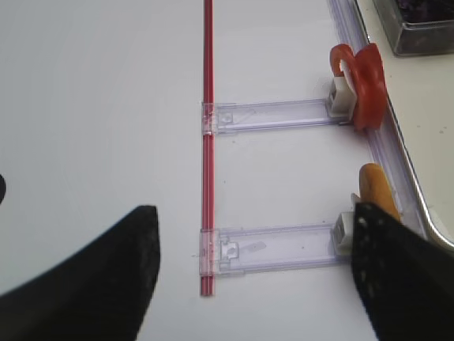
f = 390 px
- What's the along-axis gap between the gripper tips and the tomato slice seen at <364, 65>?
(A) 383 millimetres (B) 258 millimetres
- (B)
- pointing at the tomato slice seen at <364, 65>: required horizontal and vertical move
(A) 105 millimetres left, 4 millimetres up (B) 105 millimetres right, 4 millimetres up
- (B)
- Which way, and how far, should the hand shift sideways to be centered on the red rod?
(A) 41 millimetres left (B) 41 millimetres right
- (A)
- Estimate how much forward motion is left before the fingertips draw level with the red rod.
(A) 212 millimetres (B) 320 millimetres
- (A)
